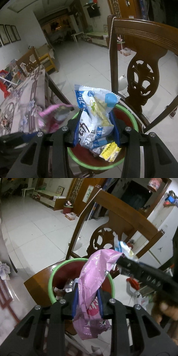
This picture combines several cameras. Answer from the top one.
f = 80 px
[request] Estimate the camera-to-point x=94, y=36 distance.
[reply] I'd say 244 centimetres.
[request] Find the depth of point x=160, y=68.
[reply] It's about 114 centimetres away.
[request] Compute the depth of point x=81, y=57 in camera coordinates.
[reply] 223 centimetres or so.
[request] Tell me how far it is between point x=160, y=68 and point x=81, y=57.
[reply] The distance is about 196 centimetres.
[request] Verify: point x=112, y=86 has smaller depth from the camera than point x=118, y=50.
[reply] yes
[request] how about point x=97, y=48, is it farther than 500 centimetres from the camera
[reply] no
